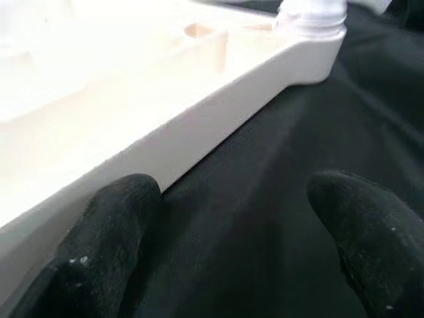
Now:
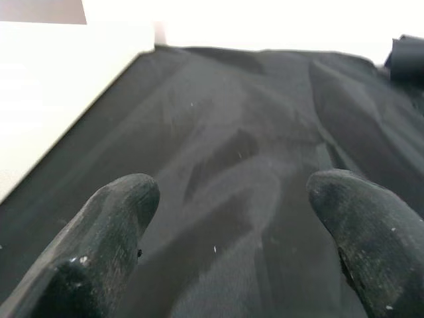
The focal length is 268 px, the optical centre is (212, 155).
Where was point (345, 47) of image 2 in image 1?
out of view
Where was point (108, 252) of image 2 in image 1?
on the gripper
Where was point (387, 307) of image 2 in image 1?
on the gripper
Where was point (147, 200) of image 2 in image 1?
on the gripper
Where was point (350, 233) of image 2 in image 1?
on the gripper
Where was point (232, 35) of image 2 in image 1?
out of view
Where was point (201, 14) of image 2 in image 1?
out of view
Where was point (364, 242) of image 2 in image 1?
on the gripper
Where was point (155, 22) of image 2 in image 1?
out of view
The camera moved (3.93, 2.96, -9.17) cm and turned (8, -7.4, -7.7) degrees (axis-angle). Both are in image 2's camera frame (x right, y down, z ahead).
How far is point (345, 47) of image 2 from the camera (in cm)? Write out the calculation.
In image 1: out of view, so can't triangulate
Estimated depth ≈ 40.7 cm
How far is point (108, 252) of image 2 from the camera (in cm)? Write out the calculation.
In image 1: it moves with the camera, so can't triangulate
Estimated depth ≈ 6.5 cm
